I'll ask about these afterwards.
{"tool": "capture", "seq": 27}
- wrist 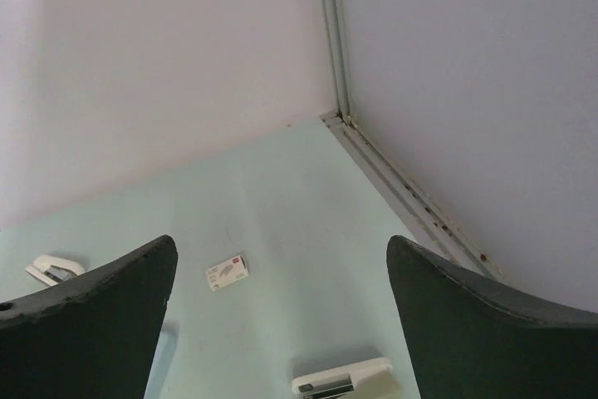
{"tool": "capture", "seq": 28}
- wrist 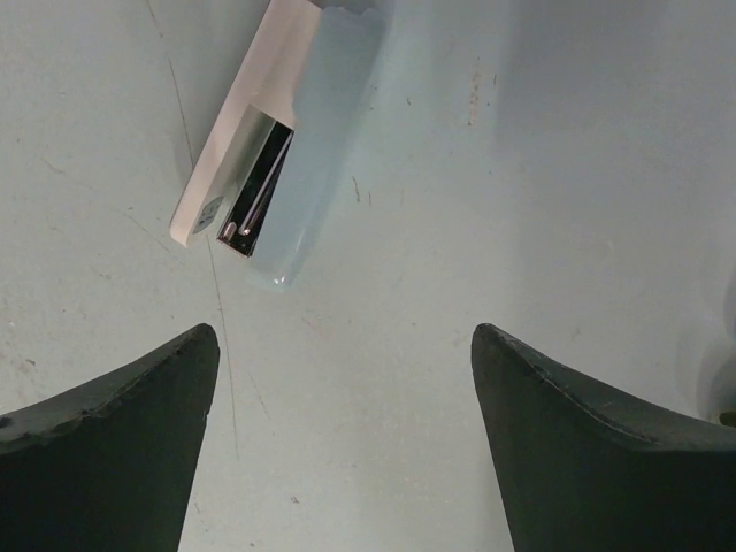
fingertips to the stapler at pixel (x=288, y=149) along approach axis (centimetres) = 6.1
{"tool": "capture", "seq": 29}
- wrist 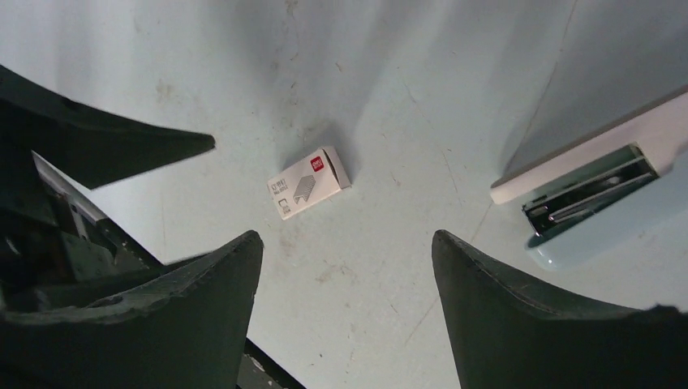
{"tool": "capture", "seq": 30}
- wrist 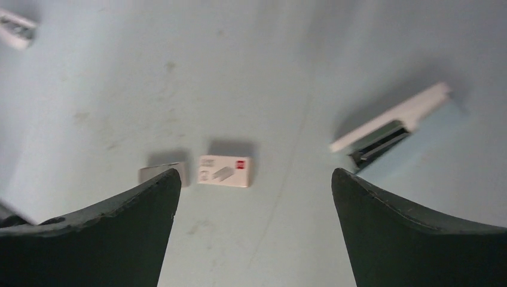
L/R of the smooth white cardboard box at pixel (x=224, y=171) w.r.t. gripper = left
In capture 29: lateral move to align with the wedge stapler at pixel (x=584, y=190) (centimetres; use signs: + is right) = 10.8
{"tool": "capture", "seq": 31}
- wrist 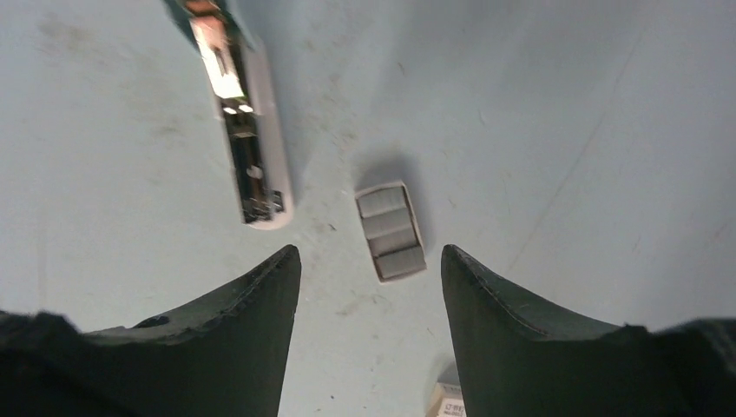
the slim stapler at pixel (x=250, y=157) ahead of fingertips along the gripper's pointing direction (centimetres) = 5.8
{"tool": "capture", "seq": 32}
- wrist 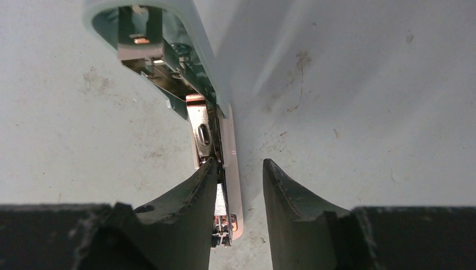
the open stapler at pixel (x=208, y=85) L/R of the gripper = left
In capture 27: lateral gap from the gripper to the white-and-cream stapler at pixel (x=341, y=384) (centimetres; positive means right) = 6.1
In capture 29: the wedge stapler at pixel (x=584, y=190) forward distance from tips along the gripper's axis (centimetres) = 1.9
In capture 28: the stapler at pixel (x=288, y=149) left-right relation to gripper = left
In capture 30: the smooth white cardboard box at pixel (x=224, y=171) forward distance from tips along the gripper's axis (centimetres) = 6.6
